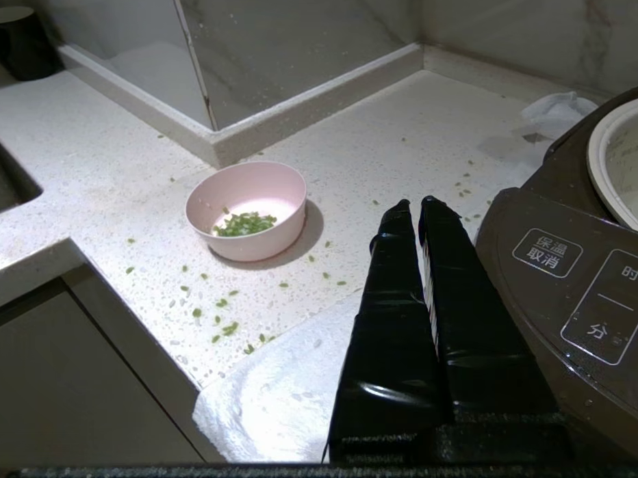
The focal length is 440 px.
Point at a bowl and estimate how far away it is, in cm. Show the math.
Position in the image: (252, 186)
Edge pixels: (185, 211), (304, 211)
Size in the image = 304 - 185 = 119 px
Physical size ≈ 12.0 cm
Depth = focal length × physical size / size in the image = 440 × 12.0 / 119 = 44.4 cm
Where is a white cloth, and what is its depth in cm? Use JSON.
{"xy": [262, 410], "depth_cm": 31.3}
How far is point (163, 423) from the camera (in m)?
0.716
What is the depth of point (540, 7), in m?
0.597
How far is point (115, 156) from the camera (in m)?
0.568
